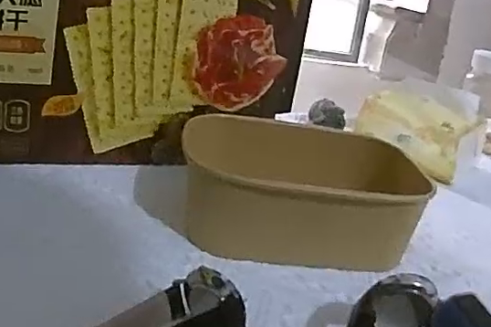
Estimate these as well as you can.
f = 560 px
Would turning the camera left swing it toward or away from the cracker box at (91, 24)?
toward
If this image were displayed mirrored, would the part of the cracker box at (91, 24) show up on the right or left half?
right
